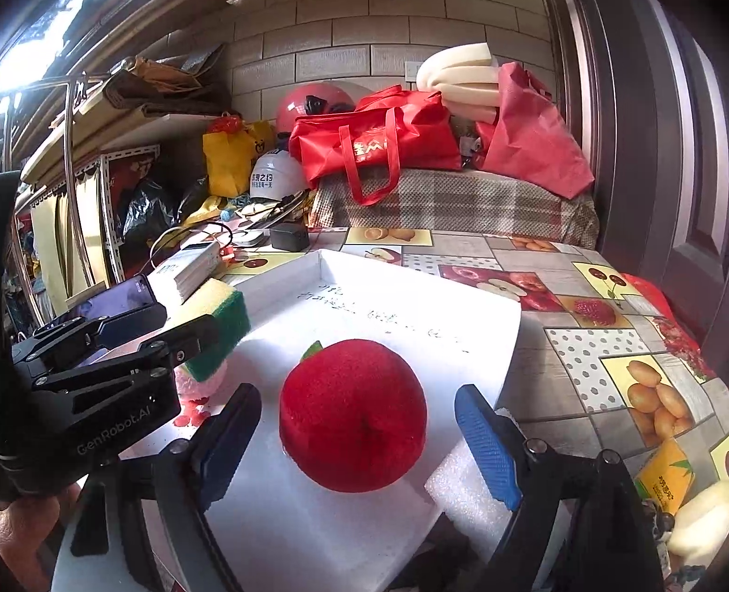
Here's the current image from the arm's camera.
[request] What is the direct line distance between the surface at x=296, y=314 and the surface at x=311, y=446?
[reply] About 21.7 cm
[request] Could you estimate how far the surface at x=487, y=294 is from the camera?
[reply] About 25.6 cm
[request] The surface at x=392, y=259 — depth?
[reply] About 44.5 cm
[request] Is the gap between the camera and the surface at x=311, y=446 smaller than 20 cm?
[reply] Yes
